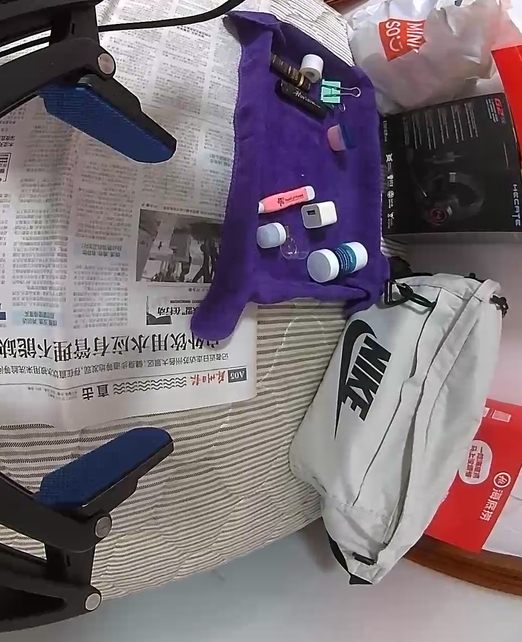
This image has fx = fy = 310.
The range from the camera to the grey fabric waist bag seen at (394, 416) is 31.1 centimeters.
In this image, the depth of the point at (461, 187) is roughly 33.5 centimeters.
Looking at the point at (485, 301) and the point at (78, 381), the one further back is the point at (485, 301).
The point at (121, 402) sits 24.1 centimeters from the camera.
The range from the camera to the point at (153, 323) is 25.4 centimeters.
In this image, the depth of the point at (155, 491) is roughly 27.2 centimeters.
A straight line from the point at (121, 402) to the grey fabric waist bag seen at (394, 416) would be 27.4 centimeters long.
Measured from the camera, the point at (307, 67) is 28.9 centimeters away.
